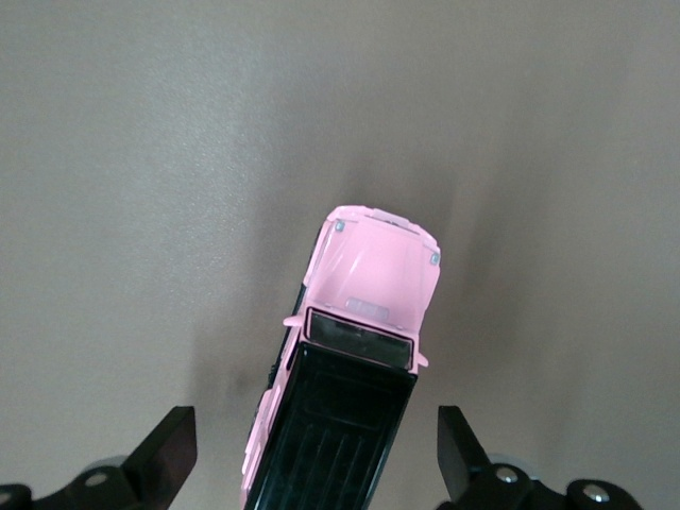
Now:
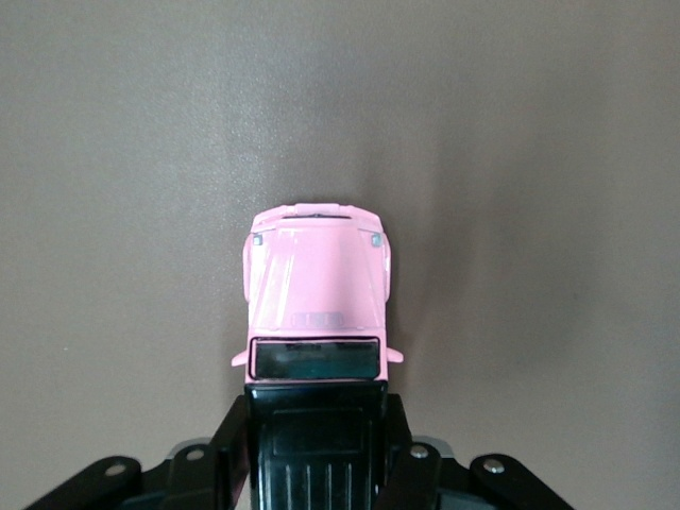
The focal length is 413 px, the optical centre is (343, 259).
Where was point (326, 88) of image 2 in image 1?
[246, 411]
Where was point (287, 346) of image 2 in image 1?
moved
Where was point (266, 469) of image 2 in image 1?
moved
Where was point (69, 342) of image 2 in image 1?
out of view
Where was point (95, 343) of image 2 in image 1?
out of view
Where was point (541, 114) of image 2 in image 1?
[412, 451]
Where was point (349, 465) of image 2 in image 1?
moved
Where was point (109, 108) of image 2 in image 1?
[59, 400]
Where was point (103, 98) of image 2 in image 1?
[55, 391]
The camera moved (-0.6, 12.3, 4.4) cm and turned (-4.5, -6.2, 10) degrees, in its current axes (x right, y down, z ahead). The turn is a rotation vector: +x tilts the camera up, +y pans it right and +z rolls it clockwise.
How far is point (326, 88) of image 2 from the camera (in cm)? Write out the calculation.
Same point in image 1: (246, 411)
Lens distortion: small
With the camera's turn undone = (246, 411) rotated by (4.5, 6.2, -10) degrees = (318, 383)
Shift in y = 383 - 88 = 295 px
Pixels from centre = 383 - 259 = 124 px
Depth = (focal length · move down - pixels from centre · move ahead) / shift = (413 · 12.3 - 124 · 4.4) / 295 = (5079.9 - 545.6) / 295 = 4534.3 / 295 = 15.4 cm
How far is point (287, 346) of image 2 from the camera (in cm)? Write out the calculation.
Same point in image 1: it moved, so can't triangulate
Estimated depth ≈ 12.8 cm
